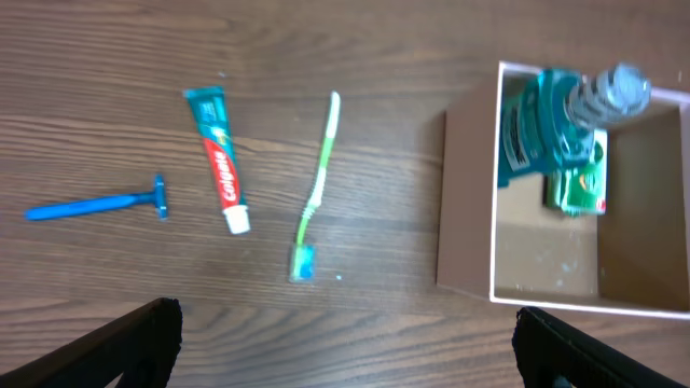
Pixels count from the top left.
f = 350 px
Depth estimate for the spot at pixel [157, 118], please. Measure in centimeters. I'd say 33.2 cm.
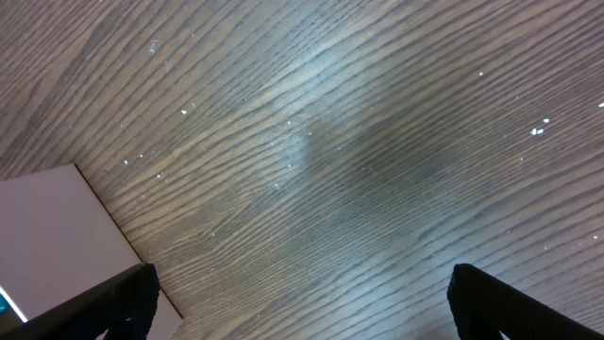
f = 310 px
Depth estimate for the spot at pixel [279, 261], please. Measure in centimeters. I'd say 27.4 cm.
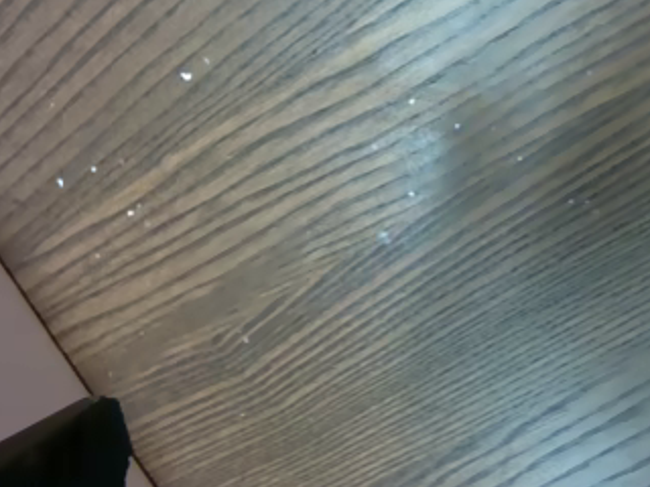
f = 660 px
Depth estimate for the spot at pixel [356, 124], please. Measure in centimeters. I'd say 24.8 cm.
